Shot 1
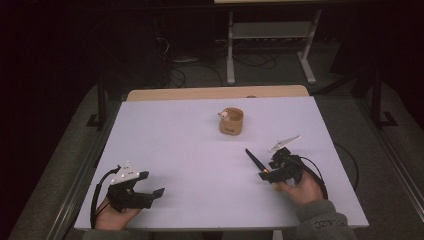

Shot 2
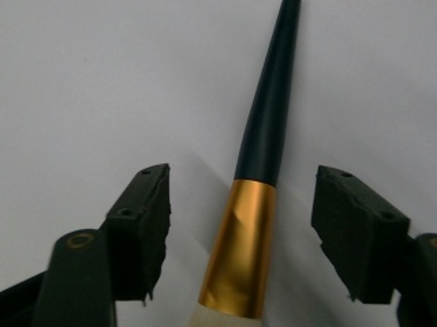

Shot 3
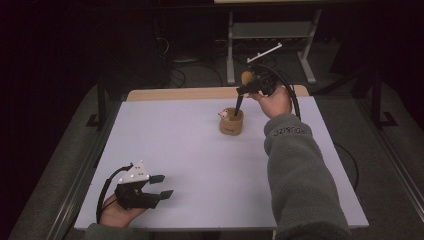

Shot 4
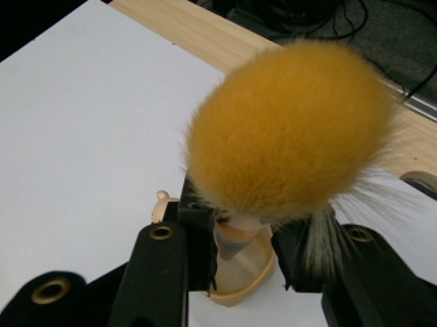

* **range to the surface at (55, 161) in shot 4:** 34.2cm
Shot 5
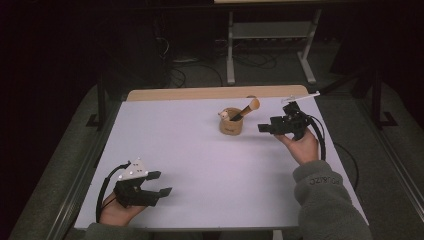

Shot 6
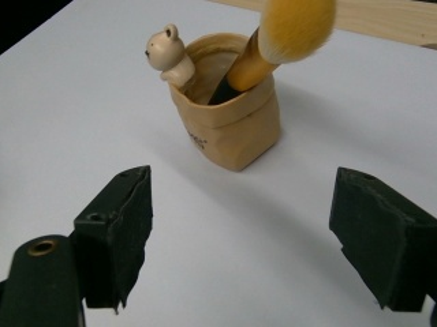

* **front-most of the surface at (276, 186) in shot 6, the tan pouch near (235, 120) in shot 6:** the tan pouch near (235, 120) in shot 6
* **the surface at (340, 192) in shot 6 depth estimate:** 9.5cm
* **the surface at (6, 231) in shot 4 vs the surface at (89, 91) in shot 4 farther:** the surface at (89, 91) in shot 4
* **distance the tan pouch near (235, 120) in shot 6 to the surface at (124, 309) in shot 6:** 15.2cm
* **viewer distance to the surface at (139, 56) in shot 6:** 36.3cm
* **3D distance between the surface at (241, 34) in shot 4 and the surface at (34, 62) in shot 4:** 30.8cm
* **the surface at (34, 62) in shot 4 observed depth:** 43.3cm
